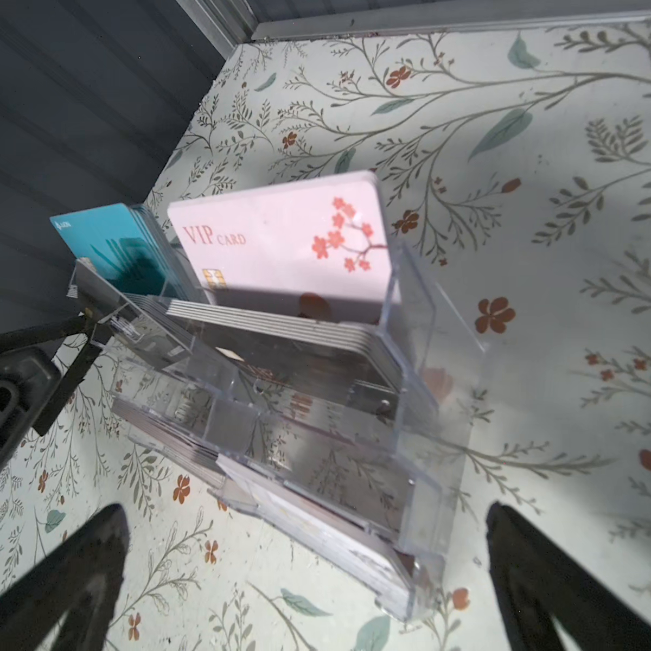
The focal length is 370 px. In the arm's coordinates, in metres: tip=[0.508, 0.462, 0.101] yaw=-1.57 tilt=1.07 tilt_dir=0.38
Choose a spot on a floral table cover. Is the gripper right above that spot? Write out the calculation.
Floral table cover: at (612, 172)
Going straight down, the gripper lands at: (361, 524)
Gap right in the image ~ 0.107 m
Gap up in the image ~ 0.123 m
Image right, in the arm's axes = (cos(yaw), sin(yaw)) = (cos(-1.57), sin(-1.57)) = (0.001, -1.000)
Image up, in the arm's axes = (-sin(yaw), cos(yaw)) = (1.000, 0.001)
Move = gap right * image right + gap up * image up = 0.107 * (0.001, -1.000) + 0.123 * (1.000, 0.001) = (0.123, -0.107) m
Goal = tip + move = (0.508, 0.462) + (0.123, -0.107) = (0.631, 0.355) m
Distance to move = sqrt(0.123**2 + (-0.107)**2) = 0.163 m
Lined up (within 0.02 m)? 0.163 >= 0.02, so no
